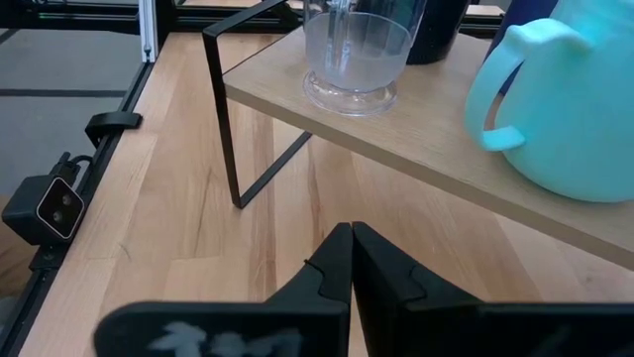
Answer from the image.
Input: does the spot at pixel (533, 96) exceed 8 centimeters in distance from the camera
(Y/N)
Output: Y
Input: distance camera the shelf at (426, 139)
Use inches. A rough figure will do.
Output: 8 inches
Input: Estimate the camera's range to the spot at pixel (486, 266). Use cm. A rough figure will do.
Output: 30 centimeters
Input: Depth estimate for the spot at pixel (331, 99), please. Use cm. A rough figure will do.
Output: 21 centimeters
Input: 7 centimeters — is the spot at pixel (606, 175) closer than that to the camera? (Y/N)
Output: N
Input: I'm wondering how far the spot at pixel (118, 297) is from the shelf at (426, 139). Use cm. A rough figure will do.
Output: 27 centimeters
